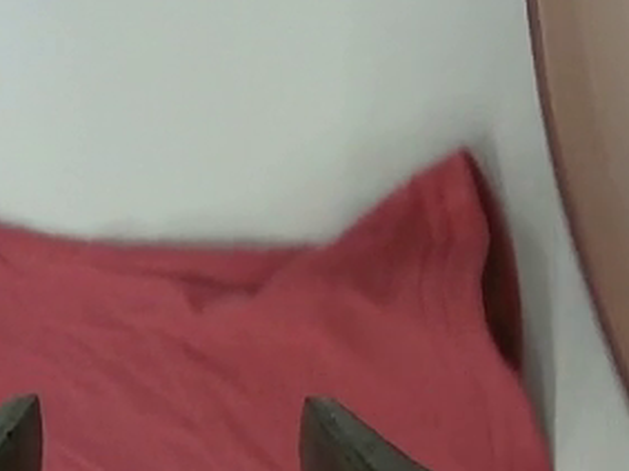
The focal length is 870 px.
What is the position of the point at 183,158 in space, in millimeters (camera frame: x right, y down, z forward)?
(-52, -31, 342)

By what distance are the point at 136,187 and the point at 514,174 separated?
162 millimetres

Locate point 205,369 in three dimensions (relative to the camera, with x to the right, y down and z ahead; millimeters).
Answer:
(-42, 51, 331)

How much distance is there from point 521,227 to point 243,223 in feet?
0.346

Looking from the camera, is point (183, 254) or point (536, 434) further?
point (183, 254)

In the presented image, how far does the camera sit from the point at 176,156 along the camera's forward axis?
1.127 ft

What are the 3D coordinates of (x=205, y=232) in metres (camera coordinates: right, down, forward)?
(-0.042, -0.002, 0.334)

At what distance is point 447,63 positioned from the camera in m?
0.276

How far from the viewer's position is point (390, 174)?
28.7cm

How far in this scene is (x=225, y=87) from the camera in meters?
0.329

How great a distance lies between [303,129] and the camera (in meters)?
0.307

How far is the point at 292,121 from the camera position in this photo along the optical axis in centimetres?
31.0

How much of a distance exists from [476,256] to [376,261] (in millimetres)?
33

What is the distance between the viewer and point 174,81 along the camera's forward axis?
0.344 meters

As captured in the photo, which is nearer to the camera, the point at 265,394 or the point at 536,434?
the point at 536,434

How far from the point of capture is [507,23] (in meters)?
0.265

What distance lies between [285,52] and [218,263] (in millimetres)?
80

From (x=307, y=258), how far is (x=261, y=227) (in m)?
0.030

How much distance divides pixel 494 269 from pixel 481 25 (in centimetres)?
7.2

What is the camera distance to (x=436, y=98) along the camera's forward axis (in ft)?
0.911
